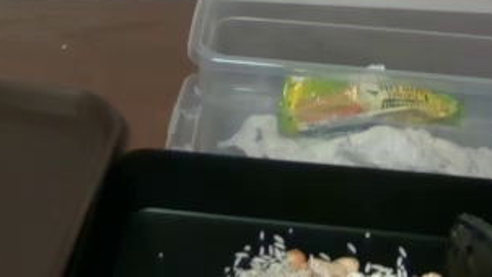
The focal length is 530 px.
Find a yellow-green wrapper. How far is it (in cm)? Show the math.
Pixel: (325, 105)
Opposite edges: (279, 106), (461, 102)
Apparent size = sqrt((461 - 279)^2 + (106 - 102)^2) = 182 px
Real size: about 12.9 cm
Distance from the camera = focal length * real size / apparent size = 530 * 12.9 / 182 = 37.6 cm
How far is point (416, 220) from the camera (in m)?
0.311
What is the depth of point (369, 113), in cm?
37.0
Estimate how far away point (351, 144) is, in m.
0.348
